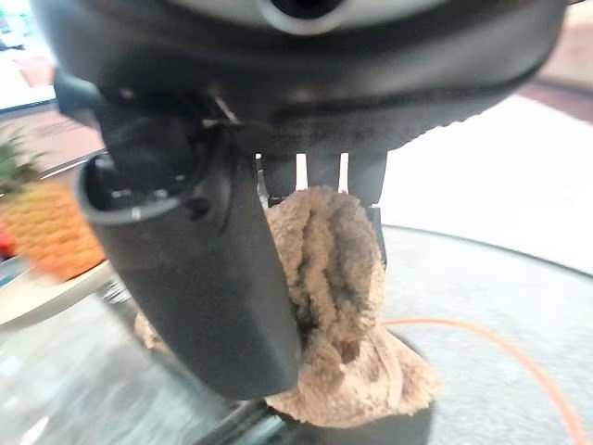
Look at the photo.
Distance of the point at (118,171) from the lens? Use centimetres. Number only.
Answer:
5.6
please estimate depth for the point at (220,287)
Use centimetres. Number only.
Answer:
6.1
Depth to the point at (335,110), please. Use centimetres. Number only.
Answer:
5.3
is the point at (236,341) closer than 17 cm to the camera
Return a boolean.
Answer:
true
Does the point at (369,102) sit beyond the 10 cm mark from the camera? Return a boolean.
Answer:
false
